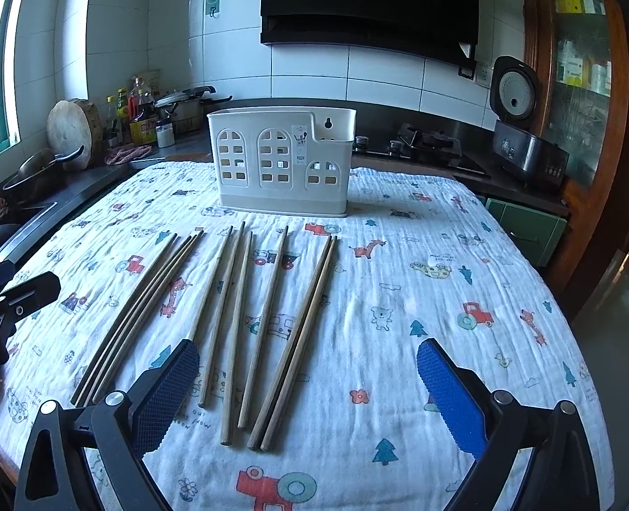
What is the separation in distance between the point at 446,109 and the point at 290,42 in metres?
0.742

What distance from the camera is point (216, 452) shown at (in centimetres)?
12.8

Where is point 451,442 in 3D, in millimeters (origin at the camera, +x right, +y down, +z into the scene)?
(95, 126, 136)

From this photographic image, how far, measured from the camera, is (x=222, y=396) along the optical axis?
162 mm

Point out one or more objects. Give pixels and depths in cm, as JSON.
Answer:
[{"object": "white crinkled cloth", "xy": [417, 275], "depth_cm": 27.8}]

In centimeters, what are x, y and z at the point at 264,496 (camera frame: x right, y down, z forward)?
(-2.8, 13.9, 10.8)

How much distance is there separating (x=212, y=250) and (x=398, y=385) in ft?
0.790

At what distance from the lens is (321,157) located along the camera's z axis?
33.0cm

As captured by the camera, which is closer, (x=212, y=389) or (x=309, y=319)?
(x=212, y=389)

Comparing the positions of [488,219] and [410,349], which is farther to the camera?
[488,219]

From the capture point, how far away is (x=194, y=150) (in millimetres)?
741

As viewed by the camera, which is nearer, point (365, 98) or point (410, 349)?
point (410, 349)

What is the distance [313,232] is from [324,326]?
0.152m

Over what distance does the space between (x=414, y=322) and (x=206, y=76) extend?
4.386 ft

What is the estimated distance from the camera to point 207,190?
0.453 m

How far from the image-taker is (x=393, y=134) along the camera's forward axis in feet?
3.455

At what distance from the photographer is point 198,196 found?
0.431 metres

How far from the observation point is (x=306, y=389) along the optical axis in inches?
6.81
